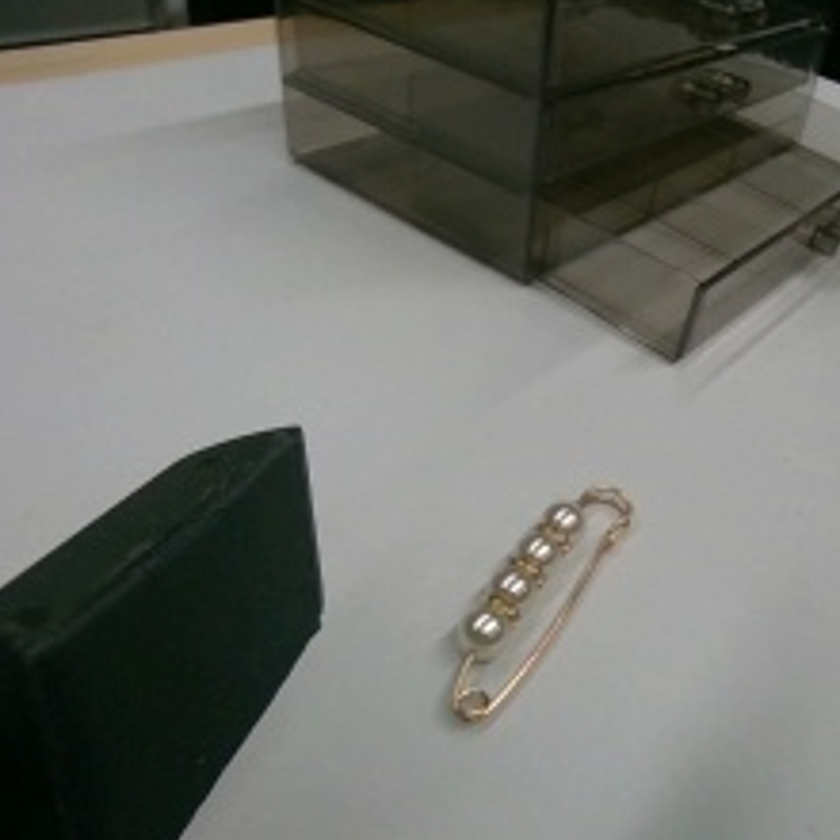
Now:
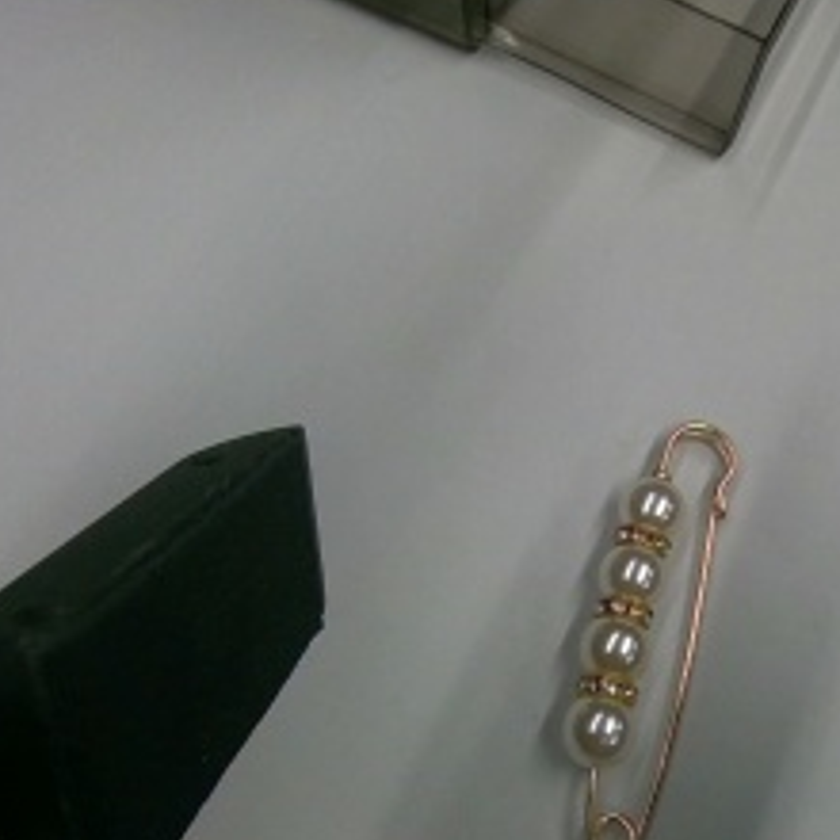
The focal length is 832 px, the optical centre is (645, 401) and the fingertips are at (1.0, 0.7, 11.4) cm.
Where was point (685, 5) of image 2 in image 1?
[687, 274]
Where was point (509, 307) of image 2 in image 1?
[502, 412]
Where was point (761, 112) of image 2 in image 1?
[712, 346]
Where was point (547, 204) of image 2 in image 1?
[549, 366]
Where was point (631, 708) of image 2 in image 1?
[511, 623]
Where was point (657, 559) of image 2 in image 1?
[556, 546]
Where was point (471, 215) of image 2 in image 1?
[496, 362]
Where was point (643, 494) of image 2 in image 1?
[558, 508]
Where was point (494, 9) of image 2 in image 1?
[548, 263]
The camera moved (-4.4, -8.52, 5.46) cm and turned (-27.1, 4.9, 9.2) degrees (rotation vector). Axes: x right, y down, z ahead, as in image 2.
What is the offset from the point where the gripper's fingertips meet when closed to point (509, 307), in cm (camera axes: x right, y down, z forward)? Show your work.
Same point in image 1: (502, 412)
Lens distortion: small
Corrected for the turn = (502, 412) rotated by (27.1, -4.9, -9.2) degrees = (376, 21)
Disparity in y = 21 − 307 = -286 px
Pixels from centre = 21 − 401 = -380 px
Depth = (focal length × move down − pixels from centre × move ahead) ÷ disparity = (832 × (-8.52) − (-380) × 5.46) ÷ (-286) = (-7088.64 − (-2074.8)) ÷ (-286) = -5013.84 ÷ (-286) = 17.5 cm
Right of the camera = (x − centre x) × depth ÷ focal length = (509 − 645) × 17.5 ÷ 832 = -2.9 cm
Down from the camera = (y − centre y) × depth ÷ focal length = (307 − 401) × 17.5 ÷ 832 = -2.0 cm
From the fingertips = (right, down, depth) − fingertips = (-2.9, -2.0, 17.5) − (1.0, 0.7, 11.4) = (-3.9, -2.7, 6.1) cm
Between the fingers? no
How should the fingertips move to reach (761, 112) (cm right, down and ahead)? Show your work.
Same point in image 1: (712, 346)
Lens distortion: small
Corrected for the turn = (712, 346) rotated by (27.1, -4.9, -9.2) degrees = (598, -100)
Disparity in y = -100 − 112 = -212 px
Pixels from centre = -100 − 401 = -501 px
Depth = (focal length × move down − pixels from centre × move ahead) ÷ disparity = (832 × (-8.52) − (-501) × 5.46) ÷ (-212) = (-7088.64 − (-2735.46)) ÷ (-212) = -4353.18 ÷ (-212) = 20.5 cm
Right of the camera = (x − centre x) × depth ÷ focal length = (761 − 645) × 20.5 ÷ 832 = 2.9 cm
Down from the camera = (y − centre y) × depth ÷ focal length = (112 − 401) × 20.5 ÷ 832 = -7.1 cm
From the fingertips = (right, down, depth) − fingertips = (2.9, -7.1, 20.5) − (1.0, 0.7, 11.4) = (1.9, -7.8, 9.1) cm
Between the fingers? no
